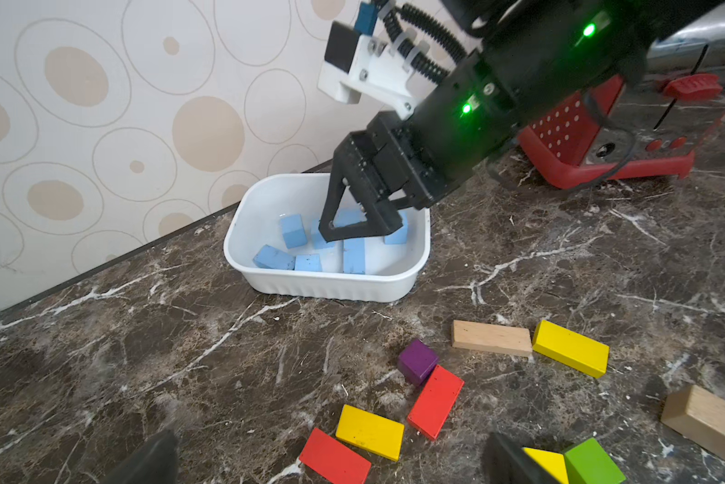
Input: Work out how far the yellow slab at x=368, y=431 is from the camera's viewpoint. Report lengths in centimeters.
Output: Roughly 28.7 cm
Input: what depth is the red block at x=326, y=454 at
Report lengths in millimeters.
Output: Roughly 280 mm
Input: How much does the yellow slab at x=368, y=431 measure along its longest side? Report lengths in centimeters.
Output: Roughly 6.0 cm
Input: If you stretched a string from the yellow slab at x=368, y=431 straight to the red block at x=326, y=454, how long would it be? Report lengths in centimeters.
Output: Roughly 4.3 cm
